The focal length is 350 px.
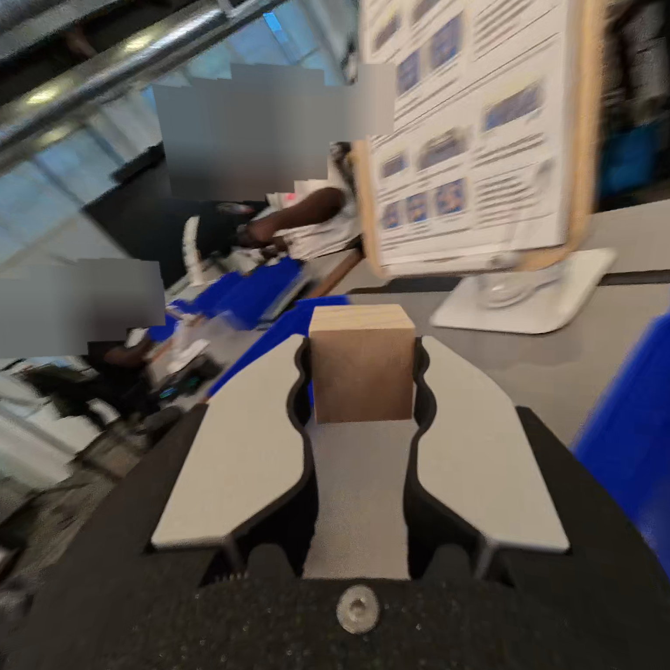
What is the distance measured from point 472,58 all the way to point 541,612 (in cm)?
45.3

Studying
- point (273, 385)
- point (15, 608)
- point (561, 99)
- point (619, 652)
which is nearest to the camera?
point (619, 652)

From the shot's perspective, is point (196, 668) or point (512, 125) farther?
point (512, 125)

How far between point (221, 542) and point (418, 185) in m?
0.471

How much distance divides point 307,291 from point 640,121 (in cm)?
186.2

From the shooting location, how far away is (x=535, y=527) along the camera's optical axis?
2.28 inches

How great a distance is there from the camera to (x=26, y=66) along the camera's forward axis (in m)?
4.058

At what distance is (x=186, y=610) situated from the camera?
0.047 m

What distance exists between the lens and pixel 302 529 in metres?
0.072

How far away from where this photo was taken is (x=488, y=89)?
0.350m

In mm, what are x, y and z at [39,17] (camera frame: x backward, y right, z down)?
(-2850, -2024, -2174)

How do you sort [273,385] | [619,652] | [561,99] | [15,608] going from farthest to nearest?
[15,608]
[561,99]
[273,385]
[619,652]

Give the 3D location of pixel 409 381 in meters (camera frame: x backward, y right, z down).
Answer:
(-0.129, 0.029, 0.018)

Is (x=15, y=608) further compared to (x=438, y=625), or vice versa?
(x=15, y=608)

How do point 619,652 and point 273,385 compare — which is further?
point 273,385

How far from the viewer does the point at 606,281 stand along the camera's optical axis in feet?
1.383

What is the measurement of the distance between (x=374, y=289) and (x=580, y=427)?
0.621m

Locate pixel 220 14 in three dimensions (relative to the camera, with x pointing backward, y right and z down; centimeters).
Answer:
(-447.5, -125.2, -359.0)

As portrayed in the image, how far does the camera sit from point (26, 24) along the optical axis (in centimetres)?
282.1

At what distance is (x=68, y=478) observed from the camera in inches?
172.73

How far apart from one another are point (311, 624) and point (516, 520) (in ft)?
0.131

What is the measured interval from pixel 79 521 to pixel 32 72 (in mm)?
4441

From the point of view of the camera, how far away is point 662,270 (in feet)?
1.248
